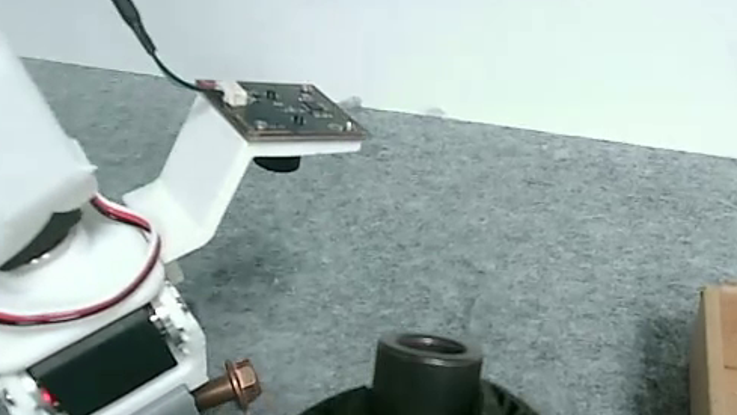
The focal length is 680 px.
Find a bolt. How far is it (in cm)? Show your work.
Position in the image: (240, 385)
Edge pixels: (211, 408), (253, 368)
Size in the image = √((253 - 211)² + (408 - 368)²) = 58 px
True size ≈ 2.1 cm
Distance = focal length · true size / size in the image = 680 · 2.1 / 58 = 24.6 cm
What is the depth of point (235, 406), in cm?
25.9
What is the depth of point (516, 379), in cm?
27.2
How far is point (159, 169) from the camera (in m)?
0.410
